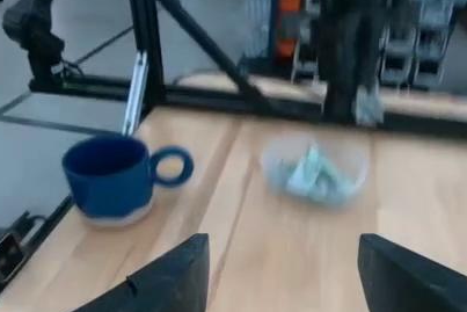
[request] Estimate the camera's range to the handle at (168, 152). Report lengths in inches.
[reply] around 19.7 in
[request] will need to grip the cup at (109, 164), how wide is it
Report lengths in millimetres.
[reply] around 155 mm
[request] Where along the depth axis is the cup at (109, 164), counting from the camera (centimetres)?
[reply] around 50.7 cm
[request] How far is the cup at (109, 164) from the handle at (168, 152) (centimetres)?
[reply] around 8.3 cm
